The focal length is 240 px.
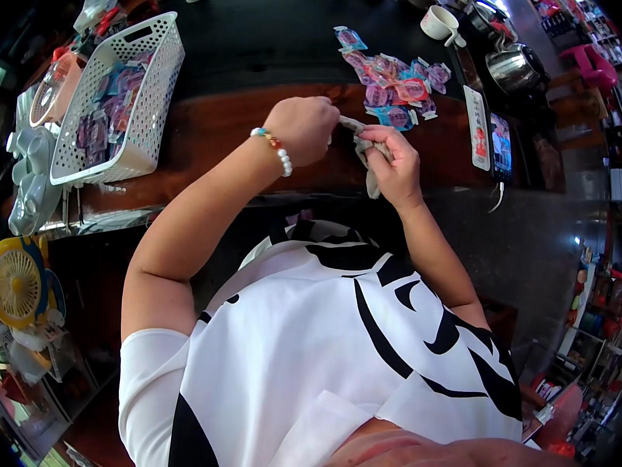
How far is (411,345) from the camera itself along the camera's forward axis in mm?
186

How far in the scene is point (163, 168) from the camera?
0.339m

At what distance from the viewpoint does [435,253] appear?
321 mm

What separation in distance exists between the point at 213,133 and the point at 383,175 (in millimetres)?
273

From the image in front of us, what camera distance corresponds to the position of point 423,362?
17.2 cm

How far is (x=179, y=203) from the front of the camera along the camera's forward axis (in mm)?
220

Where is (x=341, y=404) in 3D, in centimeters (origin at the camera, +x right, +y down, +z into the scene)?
(2.1, 11.7, 13.2)

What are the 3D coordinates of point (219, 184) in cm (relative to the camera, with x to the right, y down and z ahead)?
(-9.2, -4.9, 22.5)

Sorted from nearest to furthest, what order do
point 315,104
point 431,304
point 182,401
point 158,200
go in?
point 182,401, point 431,304, point 315,104, point 158,200

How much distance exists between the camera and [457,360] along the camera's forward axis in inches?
6.71

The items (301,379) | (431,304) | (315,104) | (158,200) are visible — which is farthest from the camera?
(158,200)

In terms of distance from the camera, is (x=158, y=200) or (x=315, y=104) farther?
(x=158, y=200)

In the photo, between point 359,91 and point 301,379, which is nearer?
point 301,379

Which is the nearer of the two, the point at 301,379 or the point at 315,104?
the point at 301,379

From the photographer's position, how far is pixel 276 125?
0.792 ft

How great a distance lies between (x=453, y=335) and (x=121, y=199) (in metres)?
0.522

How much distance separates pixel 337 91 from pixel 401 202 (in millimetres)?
216

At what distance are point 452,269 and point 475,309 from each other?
7.7cm

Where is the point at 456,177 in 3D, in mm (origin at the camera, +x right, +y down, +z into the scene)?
(270, -106, 378)

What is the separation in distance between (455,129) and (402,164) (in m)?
0.197

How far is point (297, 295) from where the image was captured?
223mm

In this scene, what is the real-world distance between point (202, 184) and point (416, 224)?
0.287m

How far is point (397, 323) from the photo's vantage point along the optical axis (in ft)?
0.664
